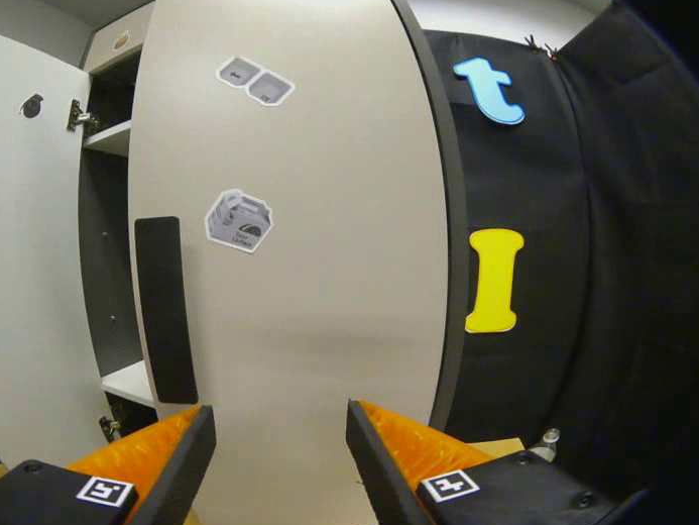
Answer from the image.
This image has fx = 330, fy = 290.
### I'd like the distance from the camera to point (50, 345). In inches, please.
Depth: 11.3 in.

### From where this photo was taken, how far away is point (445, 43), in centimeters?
Around 75.0 cm.

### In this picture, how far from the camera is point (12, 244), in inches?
It's about 9.4 in away.

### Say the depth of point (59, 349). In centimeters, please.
Depth: 30.1 cm.

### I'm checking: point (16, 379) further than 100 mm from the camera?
Yes

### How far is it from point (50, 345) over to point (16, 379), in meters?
approx 0.084 m

